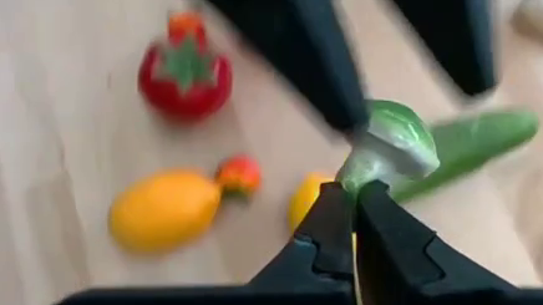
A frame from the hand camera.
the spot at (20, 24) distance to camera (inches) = 15
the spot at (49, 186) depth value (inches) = 13
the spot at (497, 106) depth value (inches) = 14
